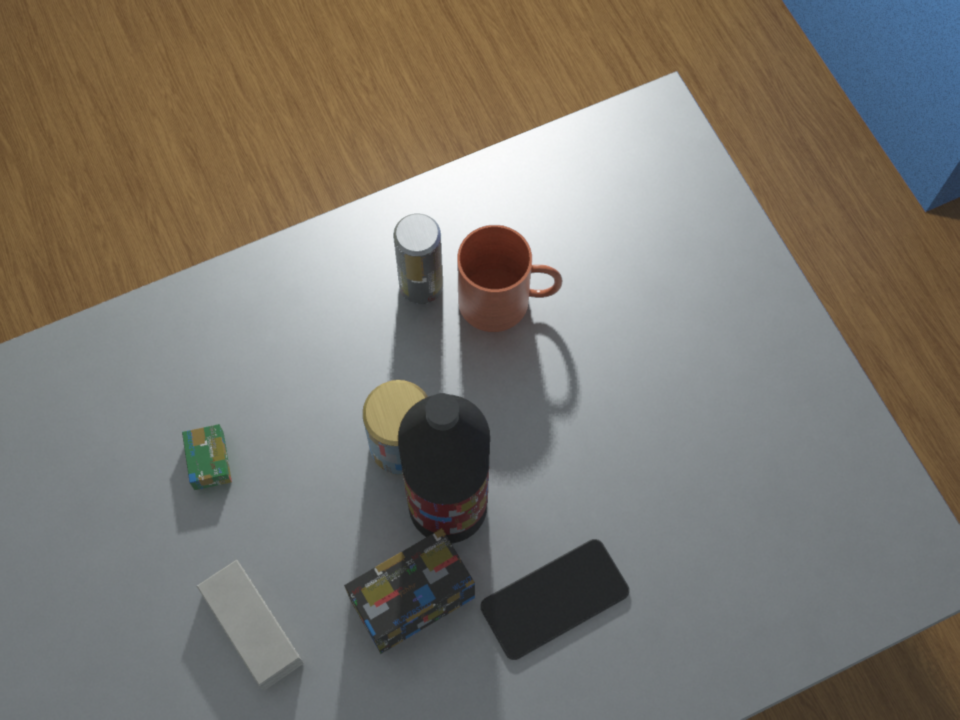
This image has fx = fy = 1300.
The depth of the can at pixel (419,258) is 5 feet.
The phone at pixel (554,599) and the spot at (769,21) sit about 5 feet from each other.
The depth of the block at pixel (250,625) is 4 feet.
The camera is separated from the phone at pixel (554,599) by 5 feet.
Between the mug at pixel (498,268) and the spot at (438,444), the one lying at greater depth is the mug at pixel (498,268).
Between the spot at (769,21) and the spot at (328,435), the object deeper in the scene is the spot at (769,21).
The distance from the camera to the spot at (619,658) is 5 feet.
